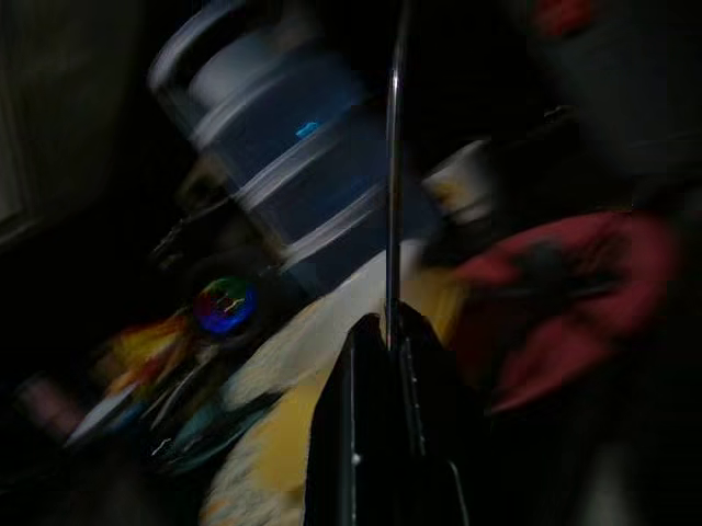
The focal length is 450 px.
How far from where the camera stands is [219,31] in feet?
1.723

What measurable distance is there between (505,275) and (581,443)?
0.154 m

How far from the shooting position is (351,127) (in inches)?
21.75

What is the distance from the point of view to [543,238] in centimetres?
35.6

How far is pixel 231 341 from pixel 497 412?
1.767ft

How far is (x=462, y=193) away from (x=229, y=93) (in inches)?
12.40

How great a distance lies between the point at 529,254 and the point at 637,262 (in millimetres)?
93

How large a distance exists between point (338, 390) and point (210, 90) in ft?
1.786

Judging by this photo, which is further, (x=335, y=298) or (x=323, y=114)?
(x=323, y=114)

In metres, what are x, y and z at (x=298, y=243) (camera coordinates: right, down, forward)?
(-0.066, -0.011, 0.571)

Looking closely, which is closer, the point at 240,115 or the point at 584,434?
the point at 584,434

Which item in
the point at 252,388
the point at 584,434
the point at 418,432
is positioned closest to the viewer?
the point at 418,432

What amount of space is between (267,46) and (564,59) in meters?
0.340

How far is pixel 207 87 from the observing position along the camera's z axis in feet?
1.780

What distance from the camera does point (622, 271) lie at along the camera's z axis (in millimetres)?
265

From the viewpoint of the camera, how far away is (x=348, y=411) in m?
0.072

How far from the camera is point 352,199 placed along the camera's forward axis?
1.791 feet

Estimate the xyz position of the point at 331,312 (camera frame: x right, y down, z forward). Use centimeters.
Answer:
(-1.4, 4.8, 34.5)

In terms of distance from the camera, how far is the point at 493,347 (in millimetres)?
277

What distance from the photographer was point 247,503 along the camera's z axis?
309 mm

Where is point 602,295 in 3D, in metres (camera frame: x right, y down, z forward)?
(0.150, 0.026, 0.257)

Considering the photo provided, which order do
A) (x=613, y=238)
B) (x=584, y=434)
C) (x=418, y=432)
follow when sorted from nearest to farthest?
1. (x=418, y=432)
2. (x=584, y=434)
3. (x=613, y=238)

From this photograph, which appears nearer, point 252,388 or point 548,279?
point 548,279
